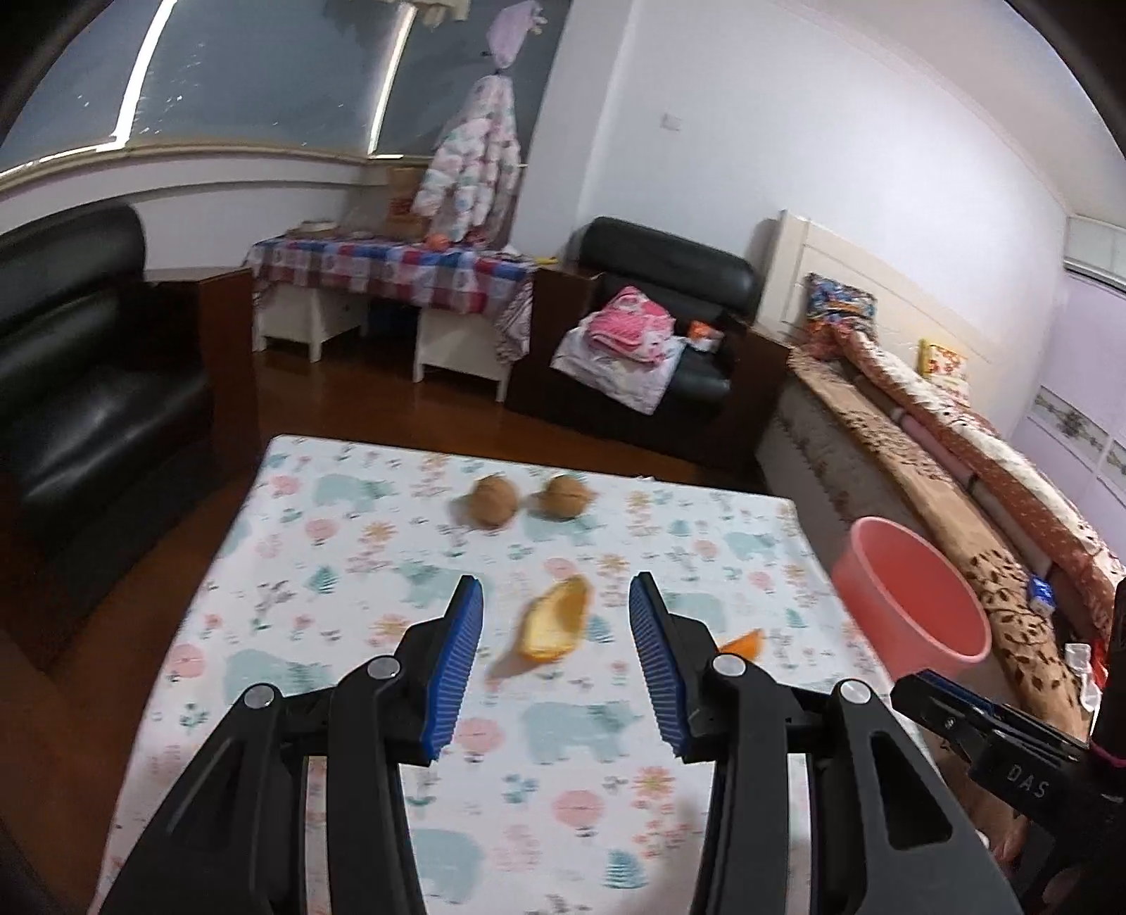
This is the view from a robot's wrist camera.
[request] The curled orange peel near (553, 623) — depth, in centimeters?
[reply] Estimated at 25.3 centimeters.
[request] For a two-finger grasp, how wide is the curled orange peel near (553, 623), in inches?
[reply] 1.5 inches or so.
